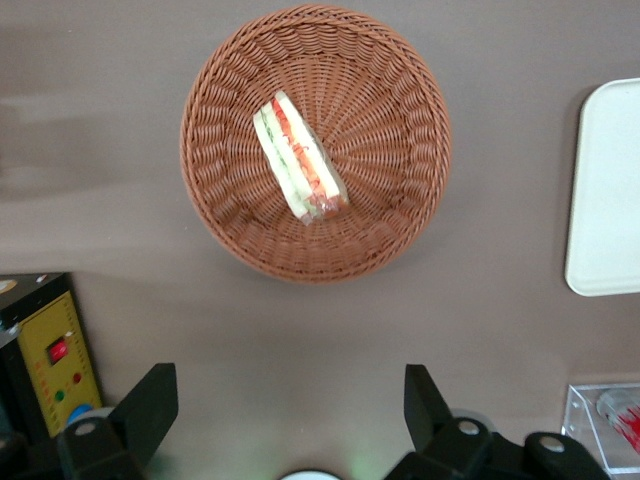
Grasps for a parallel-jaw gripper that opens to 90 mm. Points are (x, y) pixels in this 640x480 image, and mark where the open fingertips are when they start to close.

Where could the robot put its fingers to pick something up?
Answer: [[279, 200], [330, 152]]

